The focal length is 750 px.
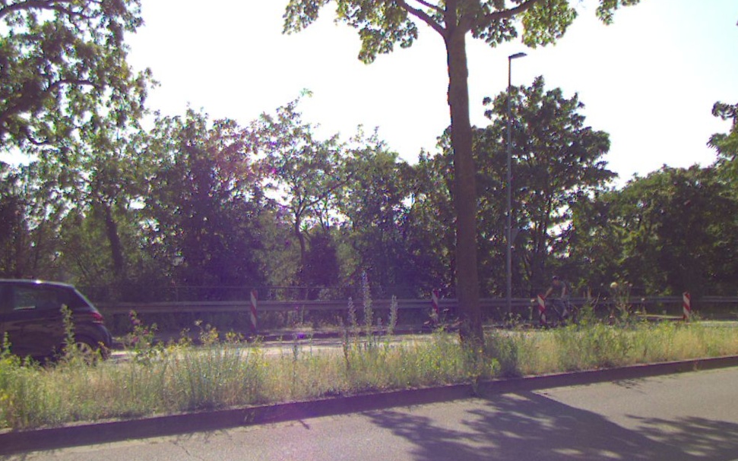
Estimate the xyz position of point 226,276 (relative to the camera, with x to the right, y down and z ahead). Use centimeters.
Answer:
(-493, 154, 2532)

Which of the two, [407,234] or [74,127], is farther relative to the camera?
[407,234]

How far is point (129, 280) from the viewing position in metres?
20.5

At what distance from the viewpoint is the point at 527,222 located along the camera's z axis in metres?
38.8

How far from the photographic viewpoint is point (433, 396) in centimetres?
866

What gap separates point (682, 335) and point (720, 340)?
682 millimetres

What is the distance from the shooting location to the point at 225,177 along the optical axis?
80.4 ft

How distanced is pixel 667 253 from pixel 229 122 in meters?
26.1

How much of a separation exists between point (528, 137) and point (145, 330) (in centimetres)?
3156

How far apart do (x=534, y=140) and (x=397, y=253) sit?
1372 cm

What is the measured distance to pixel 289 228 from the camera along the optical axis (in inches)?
1074

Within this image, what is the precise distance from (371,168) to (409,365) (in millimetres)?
21584

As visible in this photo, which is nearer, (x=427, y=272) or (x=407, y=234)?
(x=407, y=234)

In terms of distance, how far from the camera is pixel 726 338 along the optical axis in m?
14.1

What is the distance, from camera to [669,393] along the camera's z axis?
382 inches

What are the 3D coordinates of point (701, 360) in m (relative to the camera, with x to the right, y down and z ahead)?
(5.33, 2.04, 12.64)

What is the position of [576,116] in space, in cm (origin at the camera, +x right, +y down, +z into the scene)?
(972, -518, 3716)

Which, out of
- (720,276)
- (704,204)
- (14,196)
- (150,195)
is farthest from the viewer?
(720,276)

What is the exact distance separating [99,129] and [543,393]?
17679 millimetres

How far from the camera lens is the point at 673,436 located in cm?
729

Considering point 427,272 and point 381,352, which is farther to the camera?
point 427,272

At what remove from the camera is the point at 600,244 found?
3761 cm

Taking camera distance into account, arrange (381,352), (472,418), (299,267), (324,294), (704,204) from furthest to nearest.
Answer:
(704,204) → (299,267) → (324,294) → (381,352) → (472,418)
